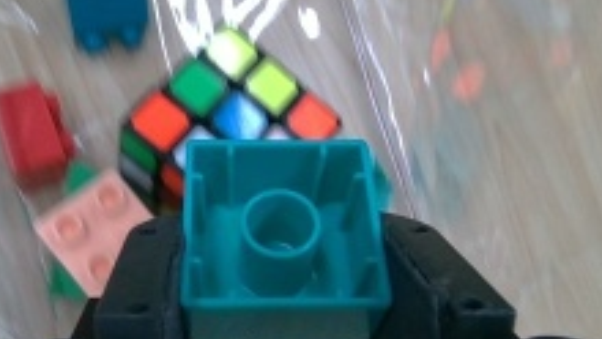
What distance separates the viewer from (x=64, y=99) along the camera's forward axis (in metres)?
0.24

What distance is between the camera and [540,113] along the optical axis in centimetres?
32.3

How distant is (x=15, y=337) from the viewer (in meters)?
0.21

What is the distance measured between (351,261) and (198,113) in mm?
115

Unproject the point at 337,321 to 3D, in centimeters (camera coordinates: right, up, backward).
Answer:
(0.5, -2.2, -8.7)

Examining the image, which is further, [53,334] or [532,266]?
[532,266]

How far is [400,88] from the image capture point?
0.30 m

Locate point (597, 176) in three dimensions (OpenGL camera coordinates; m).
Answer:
(0.150, -0.004, -0.325)

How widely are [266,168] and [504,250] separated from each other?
222 millimetres

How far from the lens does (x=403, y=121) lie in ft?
0.96

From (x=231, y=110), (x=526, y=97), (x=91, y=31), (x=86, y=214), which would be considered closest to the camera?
(x=86, y=214)

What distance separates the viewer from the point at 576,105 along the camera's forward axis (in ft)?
1.09

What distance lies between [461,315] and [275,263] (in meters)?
0.03

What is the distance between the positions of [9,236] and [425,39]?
0.22 meters

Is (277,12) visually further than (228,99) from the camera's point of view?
Yes

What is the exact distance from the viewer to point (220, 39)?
0.680 ft

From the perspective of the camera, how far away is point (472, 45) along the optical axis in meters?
0.32

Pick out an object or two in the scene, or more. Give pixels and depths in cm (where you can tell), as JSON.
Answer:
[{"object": "red brick", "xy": [31, 135], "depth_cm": 20.1}, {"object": "teal building brick", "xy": [280, 239]}, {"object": "colour cube", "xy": [231, 97], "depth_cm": 20.3}, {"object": "pink brick", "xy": [86, 231], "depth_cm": 17.9}]
